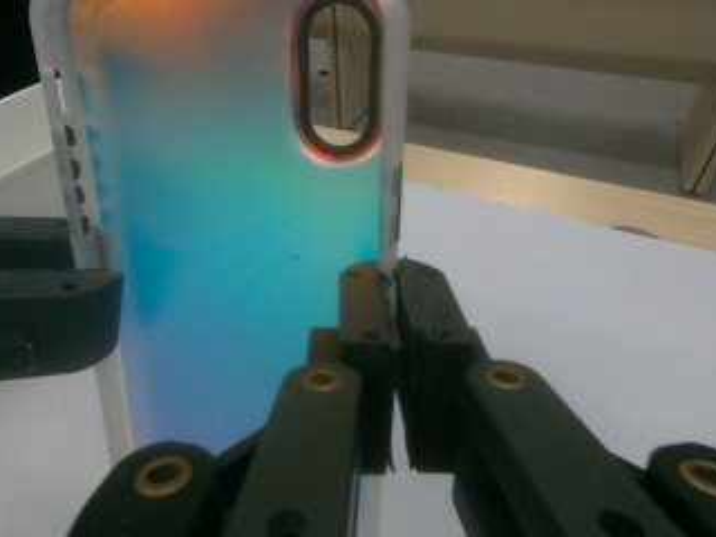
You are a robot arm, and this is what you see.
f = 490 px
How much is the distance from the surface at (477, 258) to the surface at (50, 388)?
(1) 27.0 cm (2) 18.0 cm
(1) 27.0 cm
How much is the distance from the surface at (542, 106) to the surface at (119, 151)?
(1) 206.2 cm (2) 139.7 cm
(1) 206.2 cm
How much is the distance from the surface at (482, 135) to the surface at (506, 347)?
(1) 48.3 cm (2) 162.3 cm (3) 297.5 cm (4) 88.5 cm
(2) 162.3 cm
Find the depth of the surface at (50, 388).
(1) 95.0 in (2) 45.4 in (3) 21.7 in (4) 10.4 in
(4) 10.4 in
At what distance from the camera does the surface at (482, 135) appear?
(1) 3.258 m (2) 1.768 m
(2) 1.768 m
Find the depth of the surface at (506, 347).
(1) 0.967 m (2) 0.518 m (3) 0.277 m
(3) 0.277 m
